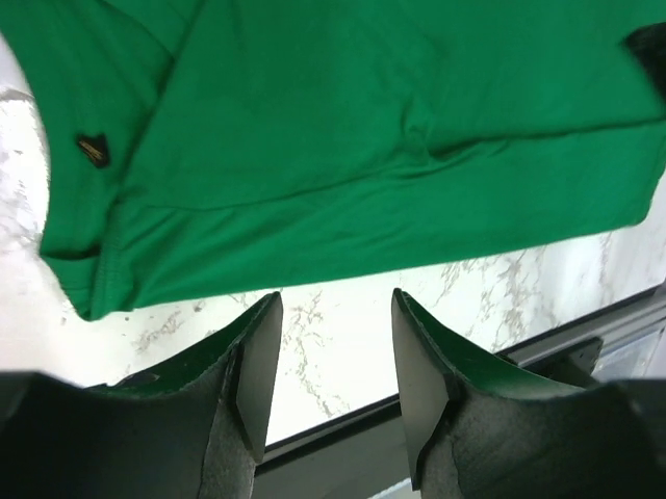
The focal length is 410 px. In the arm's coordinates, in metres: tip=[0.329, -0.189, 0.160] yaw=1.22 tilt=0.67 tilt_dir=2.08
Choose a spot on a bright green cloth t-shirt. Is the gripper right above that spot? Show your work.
Bright green cloth t-shirt: pixel (244, 145)
Where the gripper would land: (238, 207)
Error right in the image ≈ 0.007 m
Error up in the image ≈ 0.039 m
Image right, in the arm's axes = (cos(yaw), sin(yaw)) = (cos(1.22), sin(1.22)) = (0.344, 0.939)
Image up, in the arm's axes = (-sin(yaw), cos(yaw)) = (-0.939, 0.344)
Move = error right × image right + error up × image up = 0.007 × (0.344, 0.939) + 0.039 × (-0.939, 0.344) = (-0.034, 0.020) m
New position = tip + move = (0.329, -0.189) + (-0.034, 0.020) = (0.295, -0.169) m
Distance to move = √((-0.034)² + 0.020²) = 0.039 m
Lined up (within 0.02 m)? 0.039 ≥ 0.02, so no
